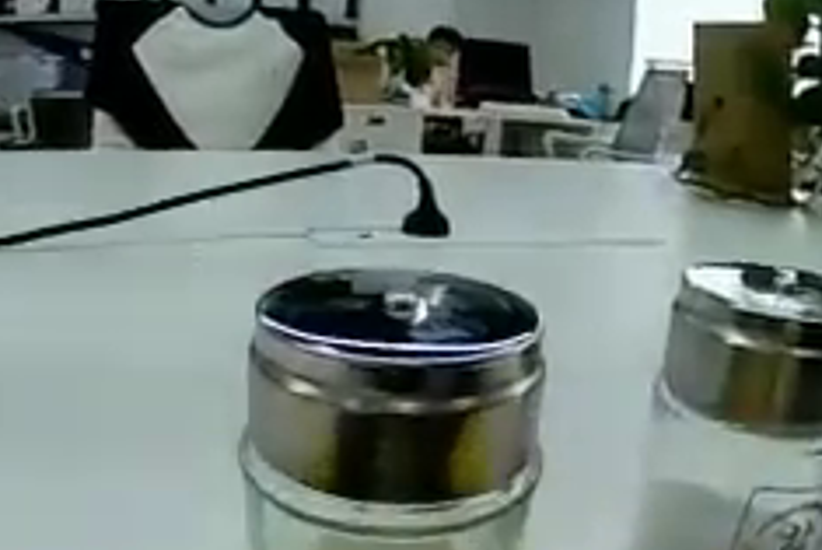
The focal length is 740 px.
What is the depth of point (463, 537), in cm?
9.5
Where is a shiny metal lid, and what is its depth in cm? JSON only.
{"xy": [393, 380], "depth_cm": 9.3}
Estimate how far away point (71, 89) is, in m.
4.705
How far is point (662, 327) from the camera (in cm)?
38.0
